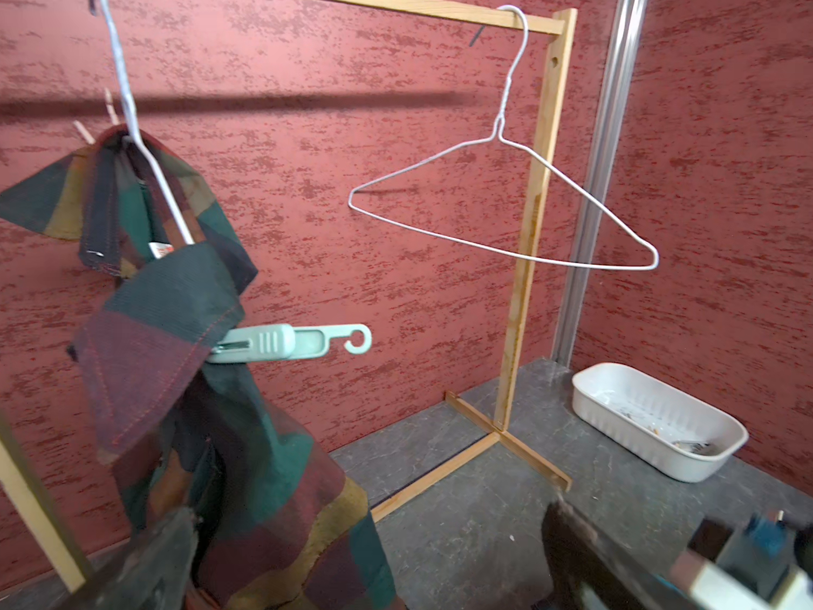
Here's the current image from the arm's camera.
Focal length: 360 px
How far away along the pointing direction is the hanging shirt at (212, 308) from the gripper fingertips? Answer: 84 millimeters
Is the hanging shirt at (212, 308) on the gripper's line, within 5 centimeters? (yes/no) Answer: No
